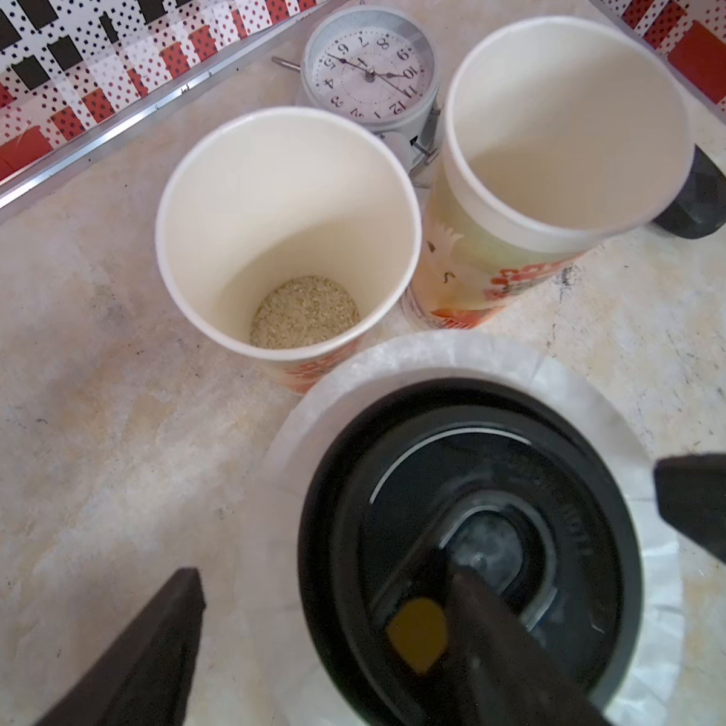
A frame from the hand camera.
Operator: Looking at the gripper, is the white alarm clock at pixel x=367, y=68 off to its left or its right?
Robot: right
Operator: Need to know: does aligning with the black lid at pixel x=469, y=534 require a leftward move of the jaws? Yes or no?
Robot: No
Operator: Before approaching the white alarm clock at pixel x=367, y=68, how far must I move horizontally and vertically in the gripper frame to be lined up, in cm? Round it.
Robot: 4 right, 13 up
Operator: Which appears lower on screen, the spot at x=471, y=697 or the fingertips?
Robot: The spot at x=471, y=697
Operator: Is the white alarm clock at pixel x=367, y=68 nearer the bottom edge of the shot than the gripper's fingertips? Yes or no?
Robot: No
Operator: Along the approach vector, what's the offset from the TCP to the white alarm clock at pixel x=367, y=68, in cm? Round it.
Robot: 30
